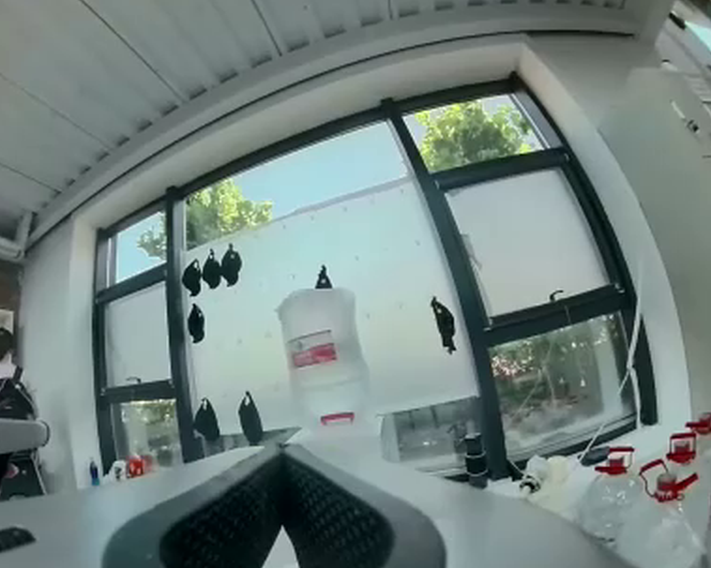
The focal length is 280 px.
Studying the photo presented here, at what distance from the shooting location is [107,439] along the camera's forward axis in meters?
1.551

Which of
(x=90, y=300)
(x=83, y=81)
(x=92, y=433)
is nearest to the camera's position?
(x=83, y=81)

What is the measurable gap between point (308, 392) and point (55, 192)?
325.5 cm

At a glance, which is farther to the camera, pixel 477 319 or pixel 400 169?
pixel 400 169

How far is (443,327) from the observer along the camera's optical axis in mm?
1471

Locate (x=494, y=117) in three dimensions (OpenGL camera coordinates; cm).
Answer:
(97.8, 111.9, -179.3)

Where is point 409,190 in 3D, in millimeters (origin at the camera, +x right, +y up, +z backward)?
(339, 565, -1730)

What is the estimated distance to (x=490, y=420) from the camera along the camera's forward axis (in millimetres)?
1266

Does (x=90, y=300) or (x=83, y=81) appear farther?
(x=90, y=300)

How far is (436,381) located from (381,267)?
0.679 metres

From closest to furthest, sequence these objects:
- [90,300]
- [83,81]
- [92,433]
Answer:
[83,81]
[92,433]
[90,300]

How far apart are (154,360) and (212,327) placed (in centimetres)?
57.8

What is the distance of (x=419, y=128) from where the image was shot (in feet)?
6.021

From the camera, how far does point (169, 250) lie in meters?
1.818

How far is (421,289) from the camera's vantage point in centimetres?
156.1

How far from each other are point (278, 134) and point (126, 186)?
134.1cm

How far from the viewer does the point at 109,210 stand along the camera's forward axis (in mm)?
1958

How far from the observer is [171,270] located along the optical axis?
1.771m

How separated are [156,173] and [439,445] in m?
2.685

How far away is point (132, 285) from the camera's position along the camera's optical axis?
1853 mm

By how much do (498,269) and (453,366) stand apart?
0.554 metres

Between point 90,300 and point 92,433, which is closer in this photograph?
point 92,433

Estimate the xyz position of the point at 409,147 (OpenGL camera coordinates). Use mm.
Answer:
(354, 832, -1704)
